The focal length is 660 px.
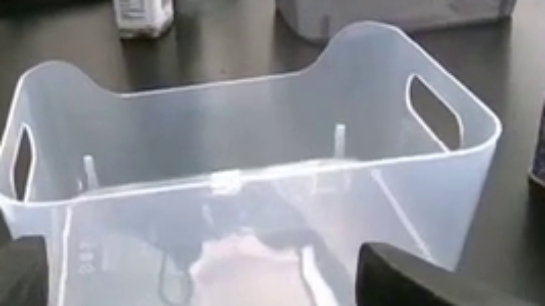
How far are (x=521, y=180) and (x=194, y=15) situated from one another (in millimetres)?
371

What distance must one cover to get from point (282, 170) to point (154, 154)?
74 mm

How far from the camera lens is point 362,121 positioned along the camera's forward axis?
1.256 ft

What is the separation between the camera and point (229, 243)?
0.247 metres

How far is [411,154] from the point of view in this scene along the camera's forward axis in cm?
34.6

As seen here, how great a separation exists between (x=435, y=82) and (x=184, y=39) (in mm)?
323

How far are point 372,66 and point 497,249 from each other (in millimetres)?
110

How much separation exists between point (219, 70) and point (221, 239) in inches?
11.89

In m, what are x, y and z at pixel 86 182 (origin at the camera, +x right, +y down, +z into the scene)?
(-0.104, 0.017, 0.359)

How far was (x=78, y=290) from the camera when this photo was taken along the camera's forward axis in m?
0.245

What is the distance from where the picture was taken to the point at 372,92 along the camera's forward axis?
37.2cm

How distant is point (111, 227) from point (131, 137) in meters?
0.136

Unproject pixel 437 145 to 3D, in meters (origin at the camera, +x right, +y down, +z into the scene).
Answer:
(0.071, -0.003, 0.314)

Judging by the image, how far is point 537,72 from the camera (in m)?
0.507

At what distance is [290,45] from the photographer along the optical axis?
57.1 centimetres

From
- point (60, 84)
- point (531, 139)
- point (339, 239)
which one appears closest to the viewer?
point (339, 239)

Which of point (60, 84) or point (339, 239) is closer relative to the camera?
point (339, 239)

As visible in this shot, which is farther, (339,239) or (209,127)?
(209,127)

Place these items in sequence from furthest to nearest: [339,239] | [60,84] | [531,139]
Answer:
[531,139]
[60,84]
[339,239]

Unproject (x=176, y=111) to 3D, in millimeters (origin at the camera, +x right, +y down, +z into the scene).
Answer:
(-53, -23, 358)

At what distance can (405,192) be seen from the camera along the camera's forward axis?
0.823ft

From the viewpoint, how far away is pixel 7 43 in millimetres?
604
